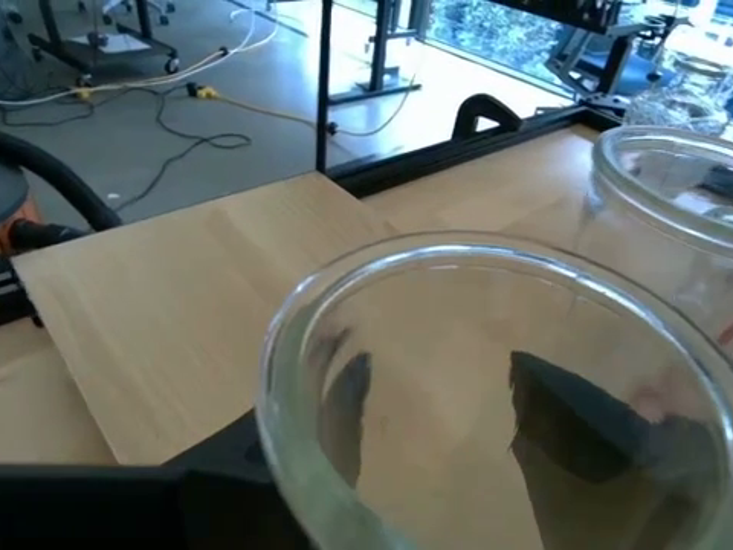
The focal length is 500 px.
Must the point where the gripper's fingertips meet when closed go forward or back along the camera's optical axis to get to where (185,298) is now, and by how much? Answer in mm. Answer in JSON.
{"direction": "forward", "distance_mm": 146}

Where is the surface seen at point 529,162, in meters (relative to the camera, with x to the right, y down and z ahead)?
(0.175, -0.120, 0.525)

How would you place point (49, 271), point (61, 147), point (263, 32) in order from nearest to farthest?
point (49, 271), point (61, 147), point (263, 32)

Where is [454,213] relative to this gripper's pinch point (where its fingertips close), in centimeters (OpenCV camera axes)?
(6.2, -7.4, 32.0)

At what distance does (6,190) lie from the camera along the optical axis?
3.724ft

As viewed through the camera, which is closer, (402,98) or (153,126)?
(153,126)

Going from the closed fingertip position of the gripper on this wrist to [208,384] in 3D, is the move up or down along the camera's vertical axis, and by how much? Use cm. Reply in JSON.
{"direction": "down", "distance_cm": 2.7}

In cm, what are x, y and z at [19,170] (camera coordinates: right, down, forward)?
(-83.0, -25.0, 120.3)

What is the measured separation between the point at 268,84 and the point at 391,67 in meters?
0.749

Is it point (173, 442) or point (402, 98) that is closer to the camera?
point (173, 442)

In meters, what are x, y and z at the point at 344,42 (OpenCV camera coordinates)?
(-0.149, -1.587, 3.379)

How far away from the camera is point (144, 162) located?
82.51 inches

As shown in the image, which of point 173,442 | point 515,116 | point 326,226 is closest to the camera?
point 173,442

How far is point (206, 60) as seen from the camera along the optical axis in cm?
302.9

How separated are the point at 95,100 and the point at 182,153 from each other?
0.731 metres

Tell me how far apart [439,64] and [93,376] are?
3.614 meters

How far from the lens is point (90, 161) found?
2066 millimetres

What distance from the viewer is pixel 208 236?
0.297 m

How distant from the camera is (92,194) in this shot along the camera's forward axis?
3.946 feet

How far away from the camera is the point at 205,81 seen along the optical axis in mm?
2826

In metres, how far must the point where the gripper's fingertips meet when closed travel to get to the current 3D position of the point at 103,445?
0.195

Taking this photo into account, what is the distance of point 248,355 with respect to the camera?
0.230m

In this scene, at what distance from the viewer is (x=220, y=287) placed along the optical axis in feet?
0.866

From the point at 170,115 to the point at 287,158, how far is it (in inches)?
27.63

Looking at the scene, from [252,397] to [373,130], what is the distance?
7.977ft

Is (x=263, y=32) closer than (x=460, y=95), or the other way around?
(x=460, y=95)

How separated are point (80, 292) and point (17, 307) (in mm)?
68
